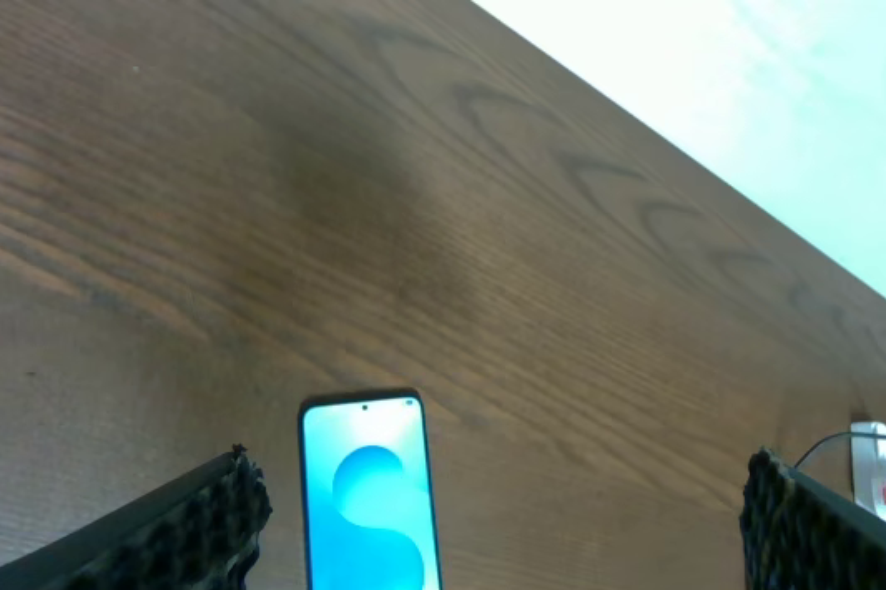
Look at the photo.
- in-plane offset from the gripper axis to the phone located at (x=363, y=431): 9 centimetres left, 14 centimetres down
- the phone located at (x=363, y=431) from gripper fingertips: 24 centimetres
